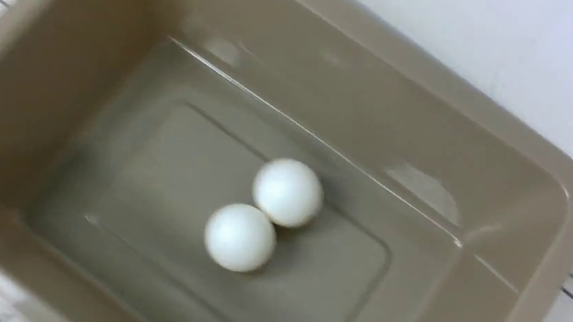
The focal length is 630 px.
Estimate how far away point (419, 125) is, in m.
0.346
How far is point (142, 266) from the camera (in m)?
0.386
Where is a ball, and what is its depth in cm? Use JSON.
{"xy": [239, 232], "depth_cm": 35.7}
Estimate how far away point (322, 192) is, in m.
0.402
